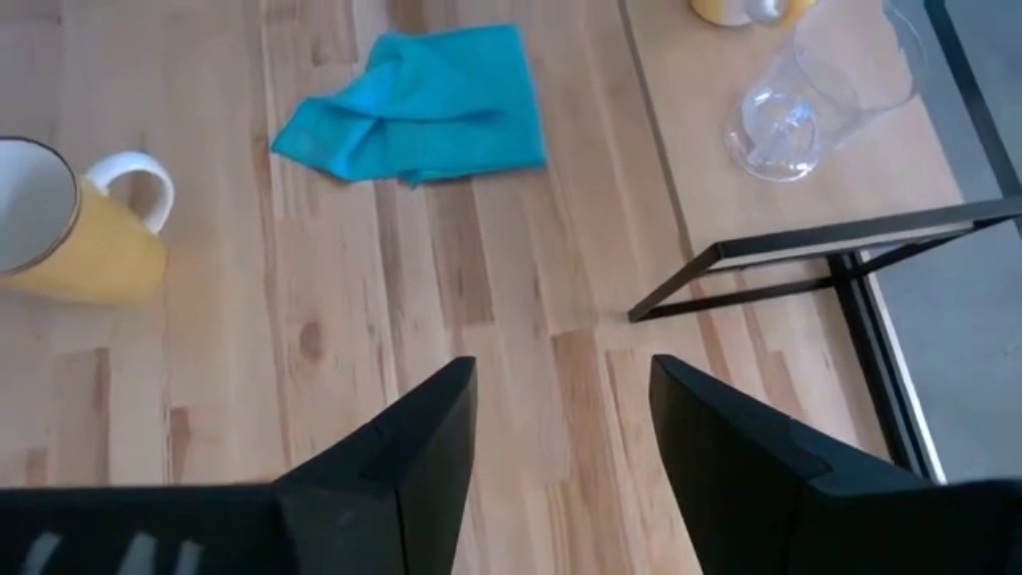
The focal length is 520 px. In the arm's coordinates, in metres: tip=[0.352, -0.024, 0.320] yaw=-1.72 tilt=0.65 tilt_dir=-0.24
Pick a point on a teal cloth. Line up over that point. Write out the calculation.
Teal cloth: at (431, 120)
Spot straight below the gripper: (507, 425)
Gap right in the image ≈ -0.072 m
Gap up in the image ≈ 0.264 m
Image right, in the arm's axes = (cos(yaw), sin(yaw)) = (cos(-1.72), sin(-1.72)) = (-0.149, -0.989)
Image up, in the arm's axes = (-sin(yaw), cos(yaw)) = (0.989, -0.149)
Move = gap right * image right + gap up * image up = -0.072 * (-0.149, -0.989) + 0.264 * (0.989, -0.149) = (0.272, 0.032) m
Target = tip + move = (0.352, -0.024) + (0.272, 0.032) = (0.624, 0.008) m
Distance to move = sqrt(0.272^2 + 0.032^2) = 0.274 m
Lined up before moving (within 0.02 m)? 0.274 >= 0.02, so no
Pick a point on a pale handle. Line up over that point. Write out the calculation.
Pale handle: at (125, 162)
Spot straight below the gripper: (507, 425)
Gap right in the image ≈ -0.268 m
Gap up in the image ≈ 0.168 m
Image right, in the arm's axes = (cos(yaw), sin(yaw)) = (cos(-1.72), sin(-1.72)) = (-0.149, -0.989)
Image up, in the arm's axes = (-sin(yaw), cos(yaw)) = (0.989, -0.149)
Move = gap right * image right + gap up * image up = -0.268 * (-0.149, -0.989) + 0.168 * (0.989, -0.149) = (0.206, 0.240) m
Target = tip + move = (0.352, -0.024) + (0.206, 0.240) = (0.558, 0.216) m
Distance to move = sqrt(0.206^2 + 0.240^2) = 0.316 m
Lined up before moving (within 0.02 m)? 0.316 >= 0.02, so no
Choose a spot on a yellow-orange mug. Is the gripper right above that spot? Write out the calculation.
Yellow-orange mug: at (83, 254)
Spot straight below the gripper: (507, 425)
Gap right in the image ≈ -0.284 m
Gap up in the image ≈ 0.103 m
Image right, in the arm's axes = (cos(yaw), sin(yaw)) = (cos(-1.72), sin(-1.72)) = (-0.149, -0.989)
Image up, in the arm's axes = (-sin(yaw), cos(yaw)) = (0.989, -0.149)
Move = gap right * image right + gap up * image up = -0.284 * (-0.149, -0.989) + 0.103 * (0.989, -0.149) = (0.144, 0.266) m
Target = tip + move = (0.352, -0.024) + (0.144, 0.266) = (0.496, 0.242) m
Distance to move = sqrt(0.144^2 + 0.266^2) = 0.302 m
Lined up (within 0.02 m)? 0.302 >= 0.02, so no
